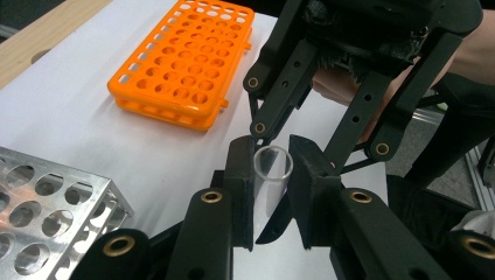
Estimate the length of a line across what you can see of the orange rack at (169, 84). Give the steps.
Actual span ~ 12.6 cm
Edge pixels: (143, 42), (231, 76)
Span in the image = sqrt((231 - 143)**2 + (76 - 42)**2) = 94 px
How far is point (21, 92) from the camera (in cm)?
32.0
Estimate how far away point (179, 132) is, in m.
0.317
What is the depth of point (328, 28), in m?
0.119
